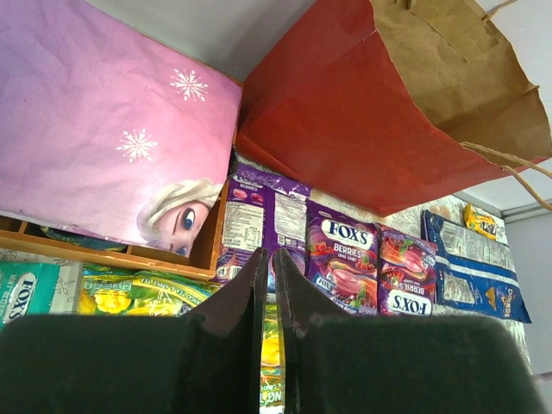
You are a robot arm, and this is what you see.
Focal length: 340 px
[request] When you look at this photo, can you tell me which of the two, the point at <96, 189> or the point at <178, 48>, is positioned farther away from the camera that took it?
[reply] The point at <178, 48>
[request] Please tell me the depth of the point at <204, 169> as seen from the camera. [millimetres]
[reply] 337 mm
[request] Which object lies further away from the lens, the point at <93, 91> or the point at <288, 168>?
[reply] The point at <288, 168>
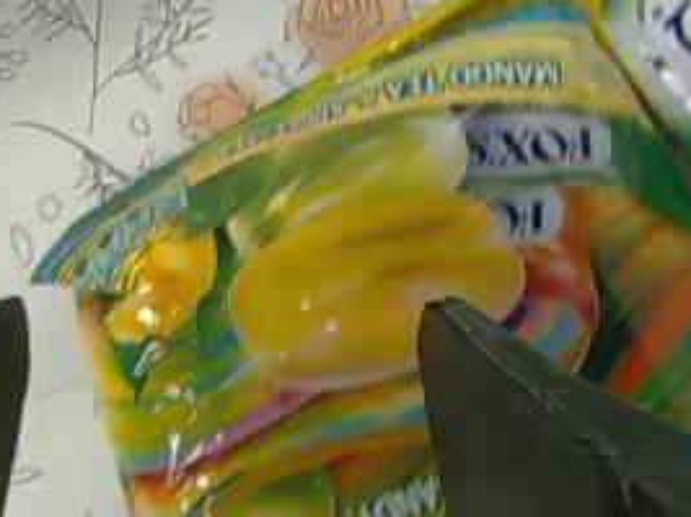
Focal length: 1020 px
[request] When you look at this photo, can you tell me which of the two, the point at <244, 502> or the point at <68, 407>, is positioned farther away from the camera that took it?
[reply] The point at <68, 407>
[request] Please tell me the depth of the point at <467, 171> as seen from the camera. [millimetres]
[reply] 187 mm
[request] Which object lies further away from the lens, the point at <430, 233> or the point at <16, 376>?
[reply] The point at <430, 233>
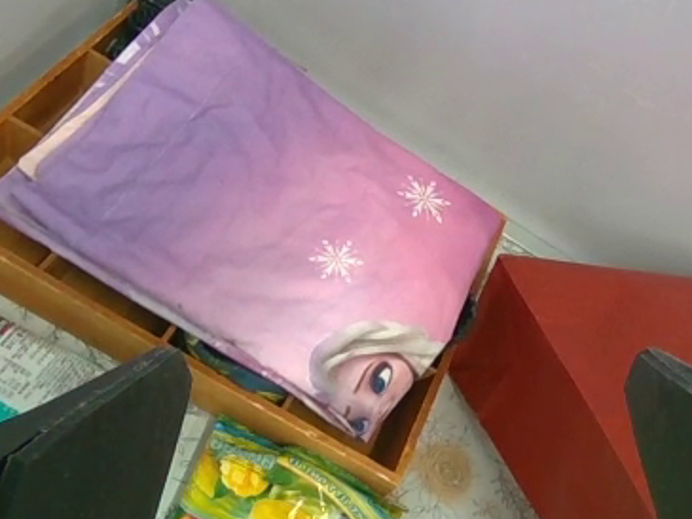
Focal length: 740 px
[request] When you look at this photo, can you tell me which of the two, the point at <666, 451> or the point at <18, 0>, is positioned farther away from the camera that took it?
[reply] The point at <18, 0>
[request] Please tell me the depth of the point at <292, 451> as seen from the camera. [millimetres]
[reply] 477 mm
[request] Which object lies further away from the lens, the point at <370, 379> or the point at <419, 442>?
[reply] The point at <419, 442>
